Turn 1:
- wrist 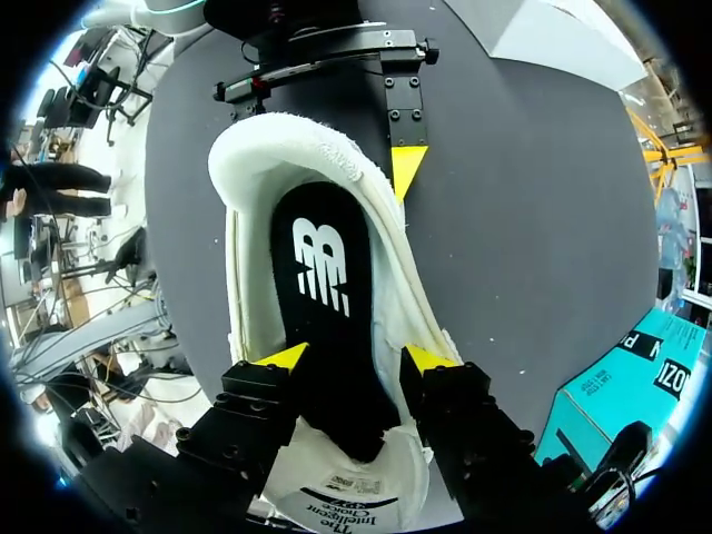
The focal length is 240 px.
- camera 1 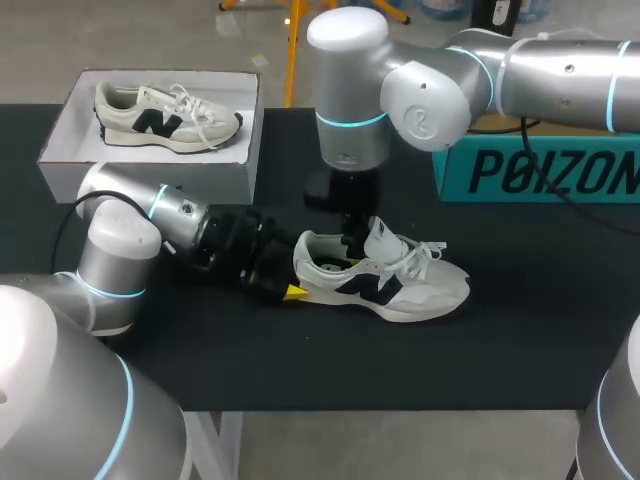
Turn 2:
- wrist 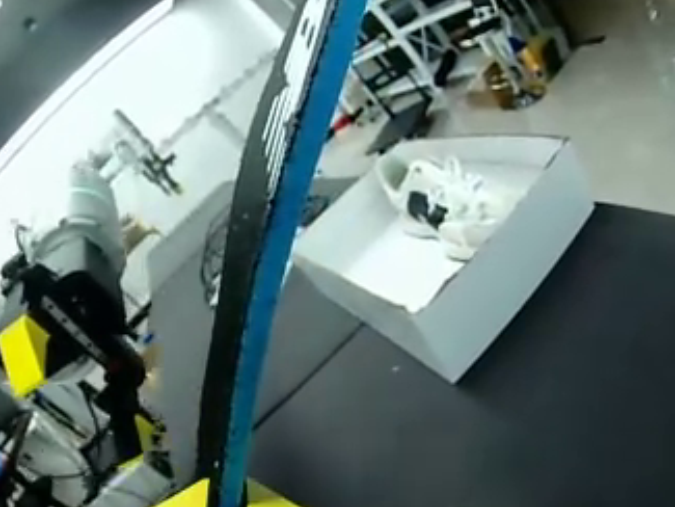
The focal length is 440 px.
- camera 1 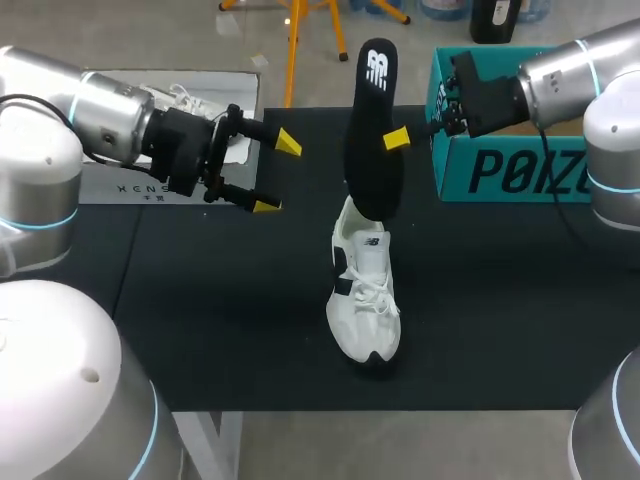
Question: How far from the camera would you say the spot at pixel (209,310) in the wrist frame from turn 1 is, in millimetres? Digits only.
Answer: 192

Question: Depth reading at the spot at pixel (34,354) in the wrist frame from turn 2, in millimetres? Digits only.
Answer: 173

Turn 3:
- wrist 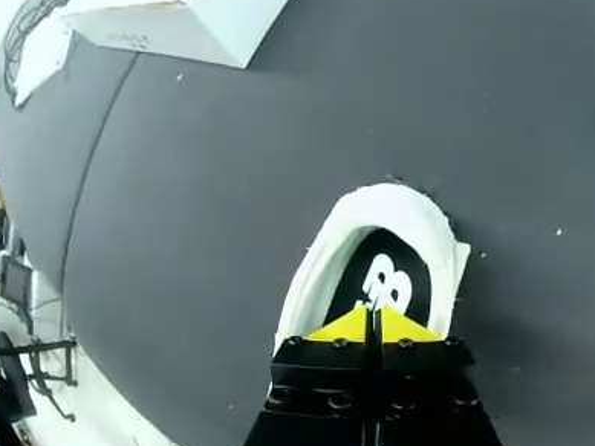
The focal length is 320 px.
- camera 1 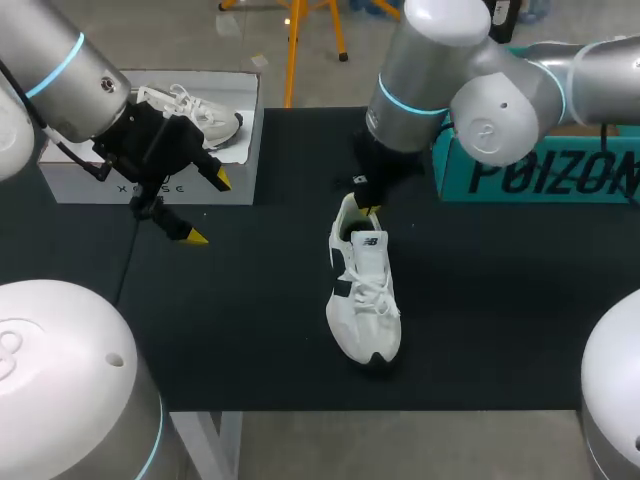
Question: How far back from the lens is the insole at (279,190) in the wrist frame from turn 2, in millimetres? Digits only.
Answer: 78

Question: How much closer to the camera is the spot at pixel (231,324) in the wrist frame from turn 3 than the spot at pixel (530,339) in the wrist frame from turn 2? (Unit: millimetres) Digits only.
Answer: 142

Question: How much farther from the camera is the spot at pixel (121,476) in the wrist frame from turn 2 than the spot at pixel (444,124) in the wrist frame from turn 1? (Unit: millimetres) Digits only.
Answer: 1423

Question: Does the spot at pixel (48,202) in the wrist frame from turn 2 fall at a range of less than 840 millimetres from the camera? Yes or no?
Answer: yes

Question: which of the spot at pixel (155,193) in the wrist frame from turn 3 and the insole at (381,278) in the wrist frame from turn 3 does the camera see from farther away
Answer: spot at pixel (155,193) in the wrist frame from turn 3

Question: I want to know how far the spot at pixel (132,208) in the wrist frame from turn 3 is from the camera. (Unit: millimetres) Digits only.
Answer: 327

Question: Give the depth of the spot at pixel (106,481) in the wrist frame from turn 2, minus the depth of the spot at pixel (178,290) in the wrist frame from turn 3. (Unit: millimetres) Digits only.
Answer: 1294

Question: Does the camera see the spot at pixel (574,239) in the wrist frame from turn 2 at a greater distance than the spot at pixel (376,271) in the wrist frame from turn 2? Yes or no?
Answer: no

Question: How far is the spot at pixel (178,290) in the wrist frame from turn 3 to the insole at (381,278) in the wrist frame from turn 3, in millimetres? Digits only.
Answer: 202

